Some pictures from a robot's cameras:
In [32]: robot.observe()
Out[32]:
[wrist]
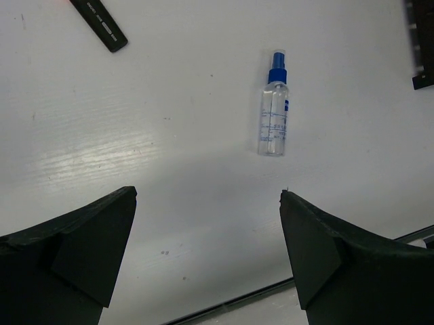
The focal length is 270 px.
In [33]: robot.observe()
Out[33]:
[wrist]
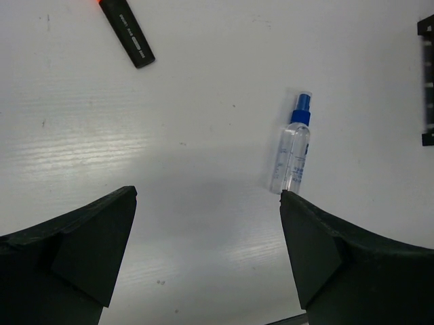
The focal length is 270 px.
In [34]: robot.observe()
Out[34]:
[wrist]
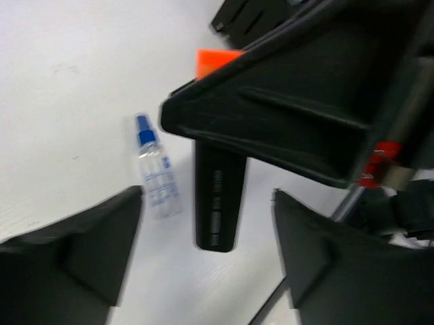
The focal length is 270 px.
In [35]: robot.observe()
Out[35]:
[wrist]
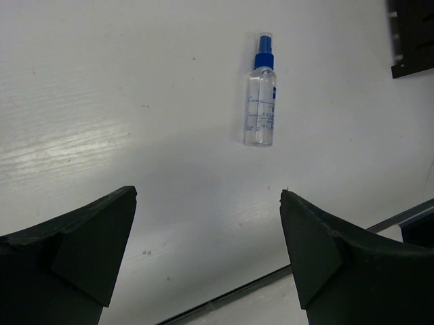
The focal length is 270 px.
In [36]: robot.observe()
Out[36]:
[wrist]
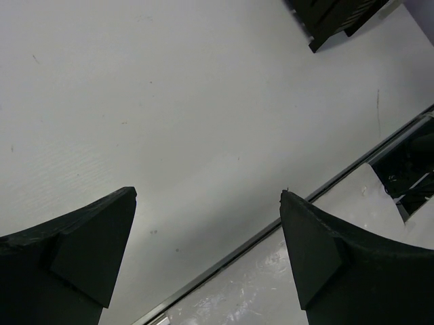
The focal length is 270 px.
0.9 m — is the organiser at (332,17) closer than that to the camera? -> Yes
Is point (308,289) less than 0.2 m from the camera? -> Yes
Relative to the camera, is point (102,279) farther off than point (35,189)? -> No
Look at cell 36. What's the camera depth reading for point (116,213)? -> Depth: 0.122 m.
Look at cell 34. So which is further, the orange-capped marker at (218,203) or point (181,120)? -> the orange-capped marker at (218,203)
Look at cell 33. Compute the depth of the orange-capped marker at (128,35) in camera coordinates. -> It's 0.273 m away.
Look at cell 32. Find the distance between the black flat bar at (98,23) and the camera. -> About 0.287 m.
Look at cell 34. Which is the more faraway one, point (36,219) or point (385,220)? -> Point (385,220) is deeper.
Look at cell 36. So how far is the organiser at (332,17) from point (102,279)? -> ~0.492 m
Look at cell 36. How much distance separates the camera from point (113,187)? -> The depth is 0.359 m.
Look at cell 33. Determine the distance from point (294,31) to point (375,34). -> Just about 0.133 m.
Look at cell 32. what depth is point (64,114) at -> Somewhere near 0.292 m.
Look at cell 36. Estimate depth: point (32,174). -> Somewhere near 0.338 m.
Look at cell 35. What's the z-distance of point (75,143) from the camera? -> Depth: 0.264 m.
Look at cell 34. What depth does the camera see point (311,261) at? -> The camera is 0.088 m from point (311,261).
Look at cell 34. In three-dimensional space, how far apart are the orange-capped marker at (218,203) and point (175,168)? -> About 0.217 m.
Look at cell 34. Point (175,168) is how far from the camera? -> Close to 0.344 m.
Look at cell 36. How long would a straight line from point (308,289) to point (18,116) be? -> They're about 0.403 m apart.
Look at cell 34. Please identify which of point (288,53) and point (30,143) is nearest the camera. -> Looks like point (288,53).
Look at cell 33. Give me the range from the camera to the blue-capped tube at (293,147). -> The depth is 0.336 m.
